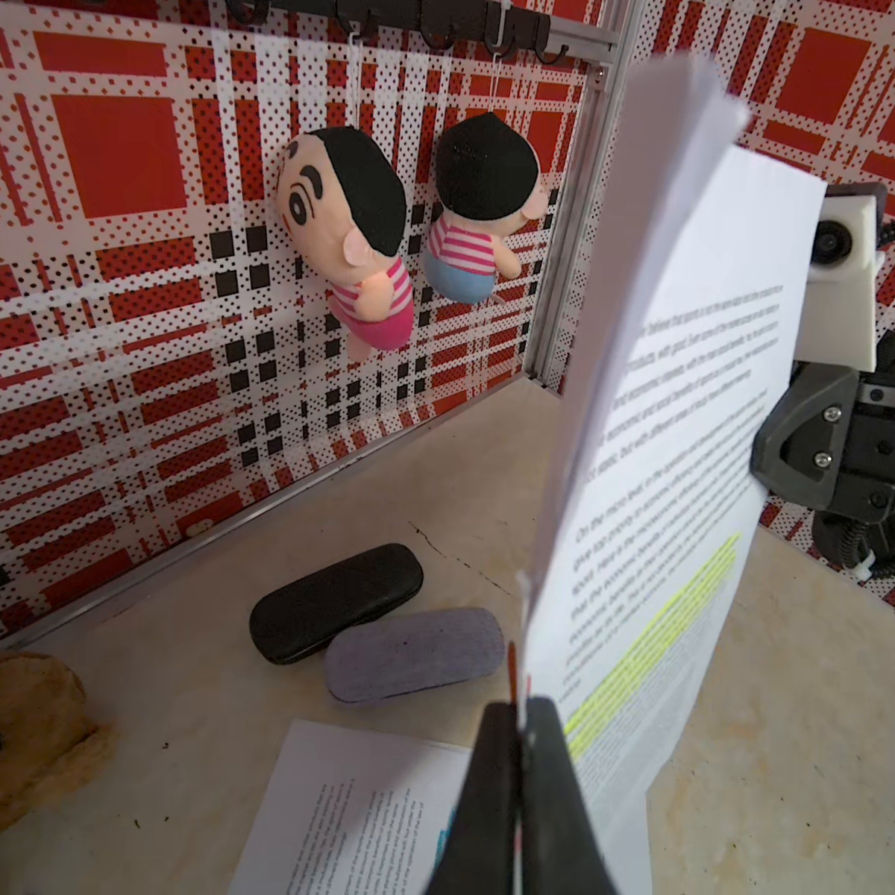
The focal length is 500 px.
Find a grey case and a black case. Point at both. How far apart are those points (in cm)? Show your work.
Grey case: pixel (405, 654), depth ≈ 44.2 cm
Black case: pixel (365, 585), depth ≈ 48.9 cm
Gap in the image plane ≈ 6.6 cm
Depth gap = 48.9 - 44.2 = 4.7 cm
Straight-line distance = √(gap in the image plane² + depth gap²) = √(6.6² + 4.7²) = 8.1 cm
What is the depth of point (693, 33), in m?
0.607
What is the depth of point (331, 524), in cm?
57.4
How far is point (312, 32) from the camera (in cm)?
39.1
